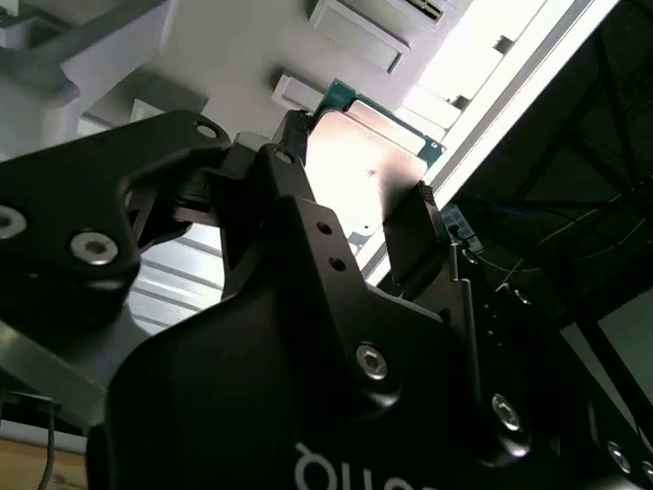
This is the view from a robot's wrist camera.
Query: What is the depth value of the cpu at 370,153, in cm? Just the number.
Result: 14.3
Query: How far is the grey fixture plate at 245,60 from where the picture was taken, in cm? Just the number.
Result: 24.1
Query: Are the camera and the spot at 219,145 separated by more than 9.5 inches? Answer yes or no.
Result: No.
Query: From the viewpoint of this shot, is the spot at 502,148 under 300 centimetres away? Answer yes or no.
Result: Yes.
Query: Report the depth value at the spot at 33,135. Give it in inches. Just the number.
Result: 4.8
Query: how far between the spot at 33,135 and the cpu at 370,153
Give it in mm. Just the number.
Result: 107
